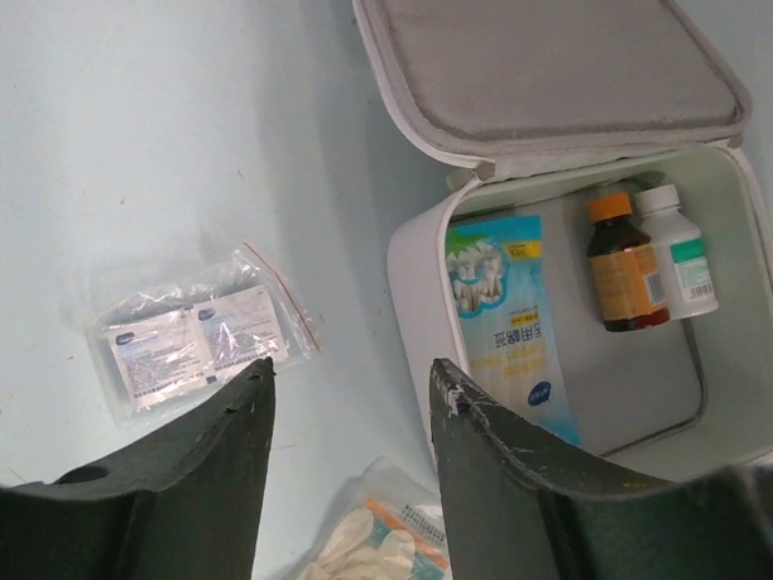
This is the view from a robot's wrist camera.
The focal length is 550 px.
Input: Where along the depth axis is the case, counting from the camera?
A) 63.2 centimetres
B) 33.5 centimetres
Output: B
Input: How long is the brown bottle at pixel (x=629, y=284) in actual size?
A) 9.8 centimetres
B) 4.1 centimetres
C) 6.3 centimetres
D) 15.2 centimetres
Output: A
